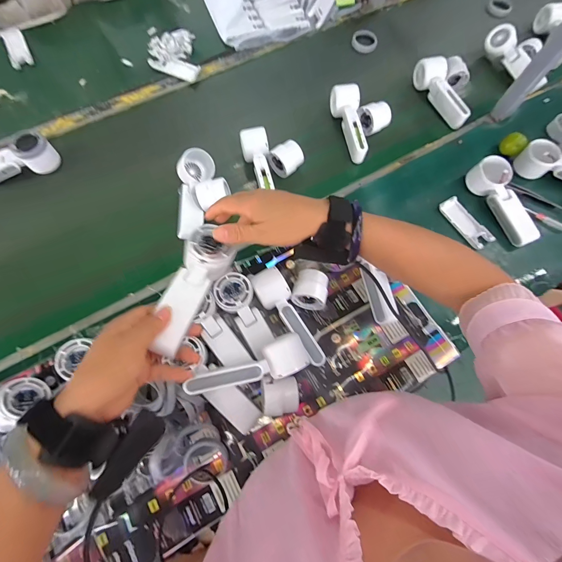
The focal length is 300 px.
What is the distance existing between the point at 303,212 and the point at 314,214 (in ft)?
0.04

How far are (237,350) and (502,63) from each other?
875mm

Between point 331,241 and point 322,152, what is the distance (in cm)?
40.8

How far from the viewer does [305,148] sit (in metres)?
0.68

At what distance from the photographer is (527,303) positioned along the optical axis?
0.28m

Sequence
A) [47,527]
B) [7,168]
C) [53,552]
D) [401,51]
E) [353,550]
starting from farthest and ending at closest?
[401,51]
[7,168]
[53,552]
[47,527]
[353,550]

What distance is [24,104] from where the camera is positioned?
63.4 cm

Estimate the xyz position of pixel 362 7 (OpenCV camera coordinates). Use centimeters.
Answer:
(20.9, -70.3, 77.8)

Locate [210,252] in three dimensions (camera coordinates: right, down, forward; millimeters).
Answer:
(-87, -35, 371)

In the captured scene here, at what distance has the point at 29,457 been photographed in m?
0.21

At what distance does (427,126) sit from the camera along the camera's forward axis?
67.1 centimetres

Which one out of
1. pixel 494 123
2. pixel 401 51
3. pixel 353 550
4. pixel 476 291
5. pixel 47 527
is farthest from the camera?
pixel 401 51

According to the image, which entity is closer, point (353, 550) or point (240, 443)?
point (353, 550)

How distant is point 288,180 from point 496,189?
1.247ft

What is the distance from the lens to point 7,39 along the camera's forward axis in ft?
2.22

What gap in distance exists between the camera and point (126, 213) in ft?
2.90

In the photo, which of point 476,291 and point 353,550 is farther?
point 476,291

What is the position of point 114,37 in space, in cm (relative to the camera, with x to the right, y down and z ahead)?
(-42.7, -62.6, 77.8)

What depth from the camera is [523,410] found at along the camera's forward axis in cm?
22.7

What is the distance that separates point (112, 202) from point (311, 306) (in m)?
0.68

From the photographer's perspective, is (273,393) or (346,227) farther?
(273,393)

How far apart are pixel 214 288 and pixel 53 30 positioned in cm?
76.6

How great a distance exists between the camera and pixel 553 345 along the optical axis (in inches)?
9.33
